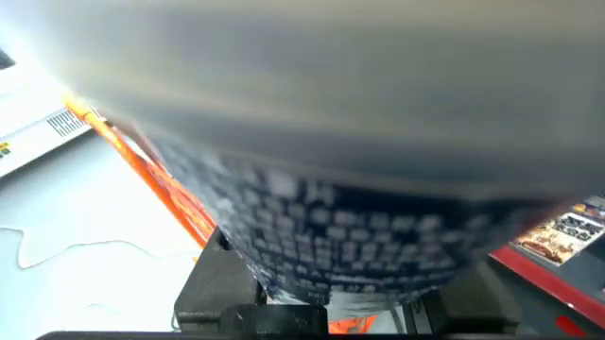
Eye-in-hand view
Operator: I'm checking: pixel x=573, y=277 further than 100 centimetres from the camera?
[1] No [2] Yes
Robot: [1]
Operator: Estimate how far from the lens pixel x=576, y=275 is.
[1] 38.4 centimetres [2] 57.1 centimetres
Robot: [2]
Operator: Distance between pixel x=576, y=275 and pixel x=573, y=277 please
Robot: 0.6 centimetres.
